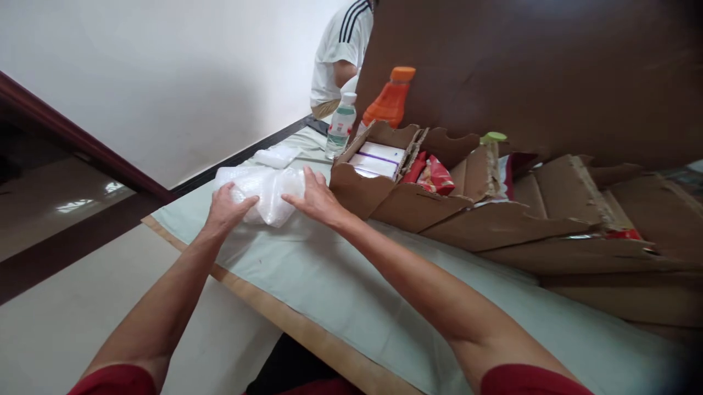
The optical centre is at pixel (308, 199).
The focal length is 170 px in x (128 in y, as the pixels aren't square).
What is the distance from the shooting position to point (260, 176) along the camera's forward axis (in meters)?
0.401

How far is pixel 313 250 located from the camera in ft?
1.157

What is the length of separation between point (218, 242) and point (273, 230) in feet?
0.398

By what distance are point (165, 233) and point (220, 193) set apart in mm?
196

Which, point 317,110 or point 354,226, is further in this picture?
point 317,110

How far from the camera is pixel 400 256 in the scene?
21.3cm

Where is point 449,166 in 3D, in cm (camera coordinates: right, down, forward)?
(32.1, -9.8, 39.3)

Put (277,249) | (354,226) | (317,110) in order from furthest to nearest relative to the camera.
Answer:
(317,110), (277,249), (354,226)

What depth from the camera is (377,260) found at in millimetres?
229

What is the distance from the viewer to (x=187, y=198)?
455 millimetres

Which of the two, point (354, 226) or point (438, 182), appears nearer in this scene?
point (354, 226)

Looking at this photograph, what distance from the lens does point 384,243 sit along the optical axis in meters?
0.221

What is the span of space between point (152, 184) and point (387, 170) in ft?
3.731

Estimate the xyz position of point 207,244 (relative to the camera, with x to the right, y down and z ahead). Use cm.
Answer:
(-15.4, 9.4, 26.7)

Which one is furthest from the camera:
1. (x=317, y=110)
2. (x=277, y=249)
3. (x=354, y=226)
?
(x=317, y=110)

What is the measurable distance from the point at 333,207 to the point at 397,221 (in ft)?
0.658

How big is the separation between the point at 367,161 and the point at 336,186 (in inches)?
4.44

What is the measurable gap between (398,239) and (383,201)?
12.6 centimetres

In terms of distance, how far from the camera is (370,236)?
8.93 inches

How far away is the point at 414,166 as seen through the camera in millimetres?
370

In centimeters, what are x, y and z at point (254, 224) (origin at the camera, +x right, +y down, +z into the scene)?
(-12.2, 7.8, 39.3)

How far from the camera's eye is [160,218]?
16.49 inches

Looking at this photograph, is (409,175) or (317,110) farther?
(317,110)
